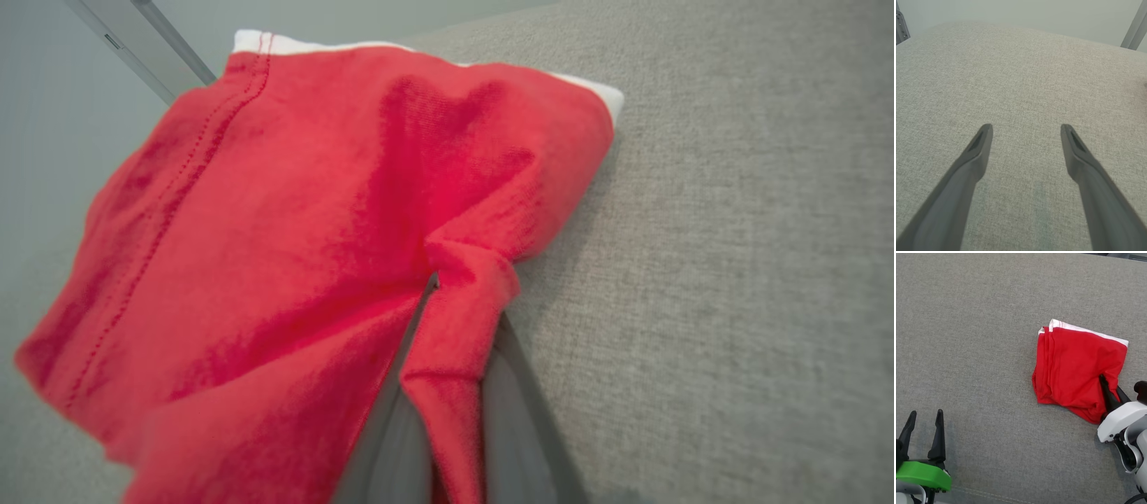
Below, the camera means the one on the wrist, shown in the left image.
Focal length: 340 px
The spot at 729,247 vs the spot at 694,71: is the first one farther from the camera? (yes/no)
no
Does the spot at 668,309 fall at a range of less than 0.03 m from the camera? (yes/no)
no
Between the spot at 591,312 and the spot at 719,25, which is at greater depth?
spot at 719,25
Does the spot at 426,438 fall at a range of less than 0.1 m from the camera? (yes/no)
yes
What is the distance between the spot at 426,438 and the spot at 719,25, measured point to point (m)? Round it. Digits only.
0.18
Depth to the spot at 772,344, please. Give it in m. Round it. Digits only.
0.07
